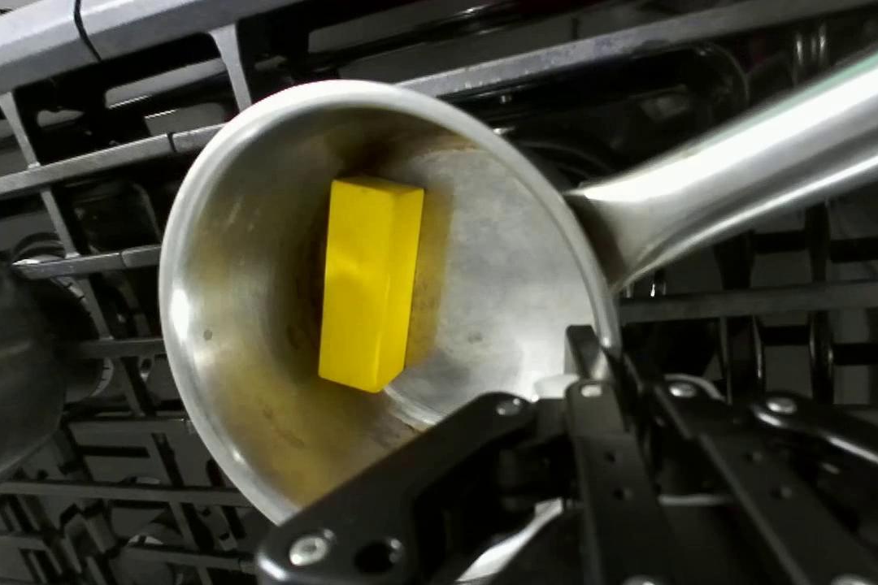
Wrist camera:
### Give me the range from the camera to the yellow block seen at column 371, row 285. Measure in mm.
About 221 millimetres from the camera.

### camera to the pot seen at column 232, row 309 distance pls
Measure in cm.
About 22.2 centimetres from the camera.

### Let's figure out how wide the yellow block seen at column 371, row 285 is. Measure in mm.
Roughly 34 millimetres.

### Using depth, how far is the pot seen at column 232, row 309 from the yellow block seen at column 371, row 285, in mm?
Around 52 millimetres.

